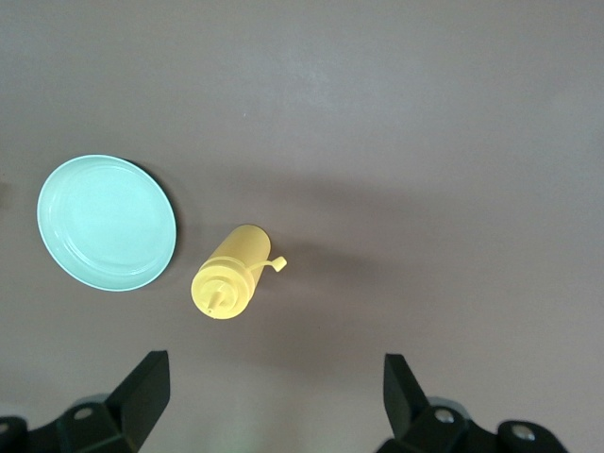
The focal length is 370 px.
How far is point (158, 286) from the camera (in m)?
0.56
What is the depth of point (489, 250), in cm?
52.2
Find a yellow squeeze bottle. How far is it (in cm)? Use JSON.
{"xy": [223, 287], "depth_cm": 37.2}
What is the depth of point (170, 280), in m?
0.56
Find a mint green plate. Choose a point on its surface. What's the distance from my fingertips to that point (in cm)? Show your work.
Where the fingertips would meet: at (280, 361), depth ≈ 16.4 cm
Mint green plate: at (106, 217), depth ≈ 52.9 cm
Forward = object depth - fingertip depth = 52.9 - 16.4 = 36.5 cm
Right of the fingertips ≈ -27.8 cm
Down from the fingertips ≈ -7.5 cm
Total distance = sqrt(forward^2 + right^2 + down^2) = sqrt(36.5^2 + (-27.8)^2 + (-7.5)^2) = 46.5 cm
